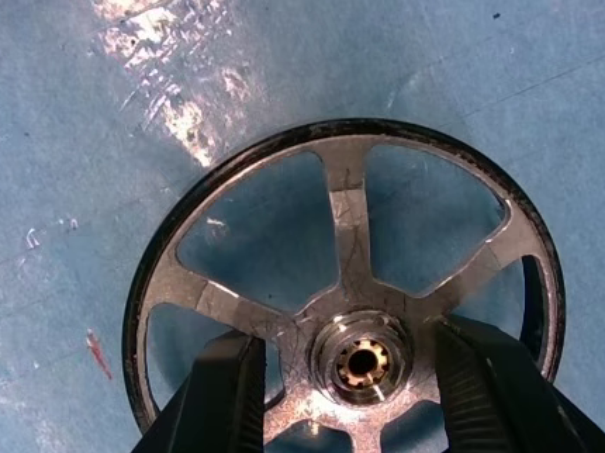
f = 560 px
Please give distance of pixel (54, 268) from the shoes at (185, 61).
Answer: No shoes in this image.
If I'm looking through this camera, how far away is the spoked rotor at (348, 328)?
Answer: 4.1 inches.
